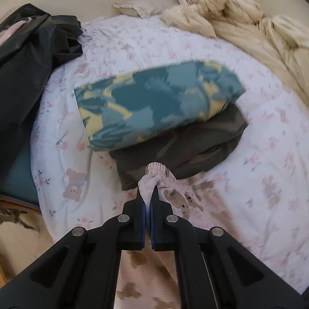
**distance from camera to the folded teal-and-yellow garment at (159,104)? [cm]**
20.5 centimeters, roughly.

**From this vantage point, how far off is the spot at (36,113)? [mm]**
Roughly 283 millimeters from the viewpoint.

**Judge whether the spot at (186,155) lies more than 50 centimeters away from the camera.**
no

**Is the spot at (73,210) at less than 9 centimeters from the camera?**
no

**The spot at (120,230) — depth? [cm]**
6.8 centimeters from the camera.

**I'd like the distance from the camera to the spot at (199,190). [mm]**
Close to 248 millimeters.

